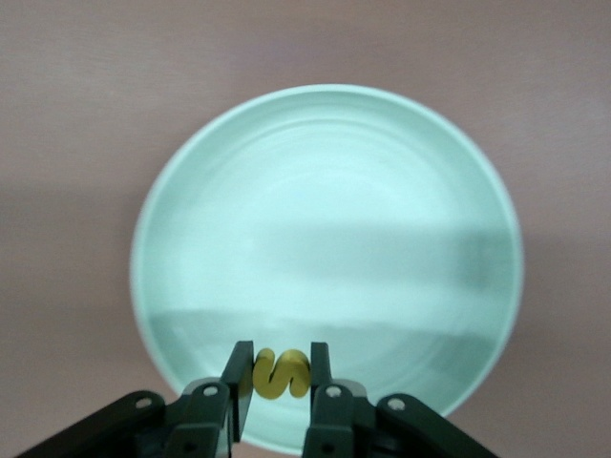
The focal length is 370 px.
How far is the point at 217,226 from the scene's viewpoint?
20.1 cm

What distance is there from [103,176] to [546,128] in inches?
9.68

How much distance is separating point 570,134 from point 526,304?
0.330 ft

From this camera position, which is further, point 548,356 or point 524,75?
point 548,356

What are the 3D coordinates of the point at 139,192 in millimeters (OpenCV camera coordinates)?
(-93, -21, 204)

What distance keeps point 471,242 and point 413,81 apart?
0.302ft

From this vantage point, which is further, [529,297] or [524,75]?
[529,297]

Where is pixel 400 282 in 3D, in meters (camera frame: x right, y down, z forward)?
(0.052, 0.030, 0.209)

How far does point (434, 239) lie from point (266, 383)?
0.117m

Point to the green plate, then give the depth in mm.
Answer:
[329,258], 207 mm

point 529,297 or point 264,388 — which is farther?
point 529,297

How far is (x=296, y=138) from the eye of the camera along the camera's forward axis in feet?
0.631

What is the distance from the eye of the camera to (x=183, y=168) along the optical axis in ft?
0.587

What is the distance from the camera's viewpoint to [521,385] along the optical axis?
228 millimetres

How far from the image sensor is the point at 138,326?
0.716 feet

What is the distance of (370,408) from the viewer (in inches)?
4.57

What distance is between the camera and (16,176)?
0.201 meters

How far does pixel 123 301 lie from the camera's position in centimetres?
21.5
